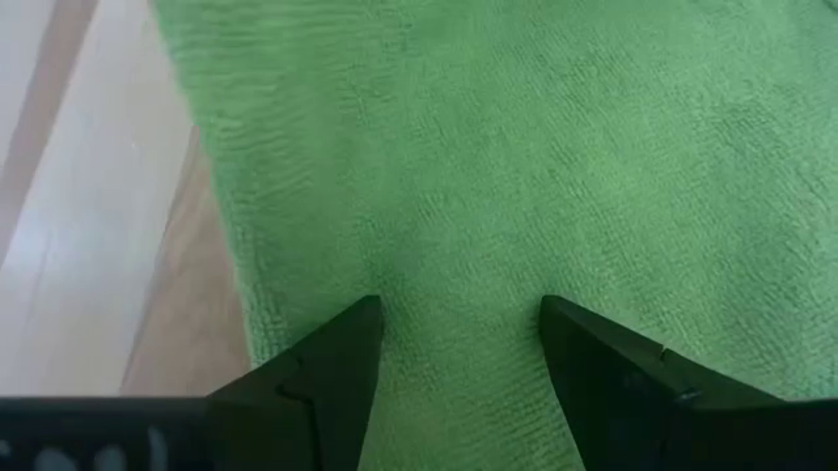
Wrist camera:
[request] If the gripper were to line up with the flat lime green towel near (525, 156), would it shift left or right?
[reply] right
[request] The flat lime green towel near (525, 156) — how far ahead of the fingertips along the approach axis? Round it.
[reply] roughly 2 cm
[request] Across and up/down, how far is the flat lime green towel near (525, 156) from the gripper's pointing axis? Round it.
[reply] right 2 cm and up 4 cm
